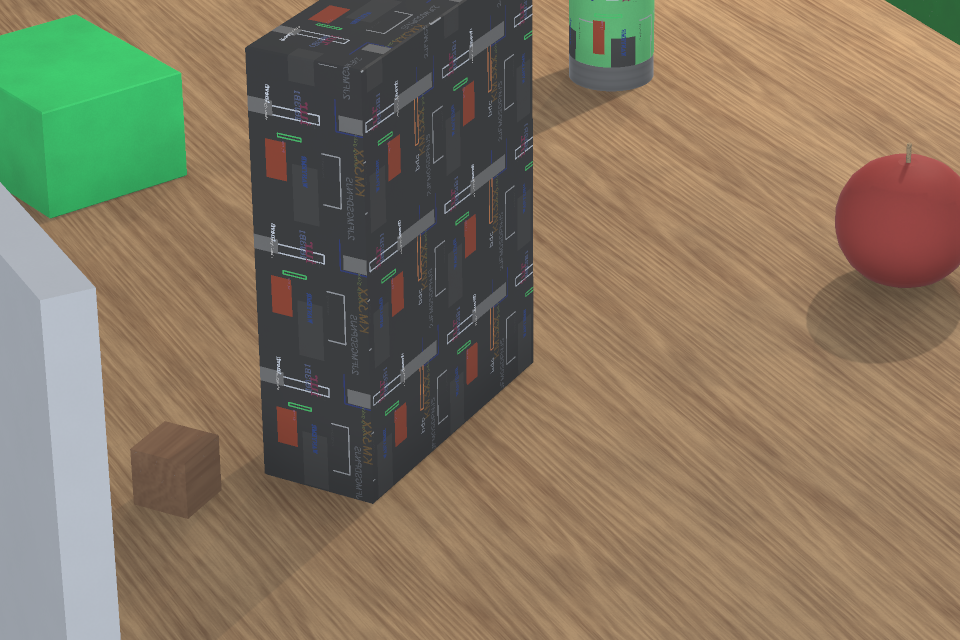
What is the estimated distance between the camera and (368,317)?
1.471 meters

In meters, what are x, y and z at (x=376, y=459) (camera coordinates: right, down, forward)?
(-0.047, 0.063, 1.508)

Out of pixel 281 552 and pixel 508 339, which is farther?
pixel 508 339

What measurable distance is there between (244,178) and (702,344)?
313mm

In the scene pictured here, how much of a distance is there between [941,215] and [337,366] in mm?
350

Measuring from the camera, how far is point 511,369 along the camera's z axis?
1614 millimetres

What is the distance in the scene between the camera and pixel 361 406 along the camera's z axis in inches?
58.81

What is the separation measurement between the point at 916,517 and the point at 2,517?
465 mm

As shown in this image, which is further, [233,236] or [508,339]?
[233,236]

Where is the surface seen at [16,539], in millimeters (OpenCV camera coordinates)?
(-169, 80, 1212)

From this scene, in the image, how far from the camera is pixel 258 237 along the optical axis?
1.483 m

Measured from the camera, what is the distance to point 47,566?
1.182 m

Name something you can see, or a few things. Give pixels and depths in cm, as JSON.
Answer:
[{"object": "block", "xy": [176, 469], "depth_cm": 149.6}]

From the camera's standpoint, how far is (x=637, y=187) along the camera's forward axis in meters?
1.814

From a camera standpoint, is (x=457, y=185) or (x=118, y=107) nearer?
(x=457, y=185)

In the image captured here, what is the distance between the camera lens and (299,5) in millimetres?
2054

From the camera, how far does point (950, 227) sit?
1.668 meters

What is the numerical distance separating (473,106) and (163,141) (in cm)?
34.3
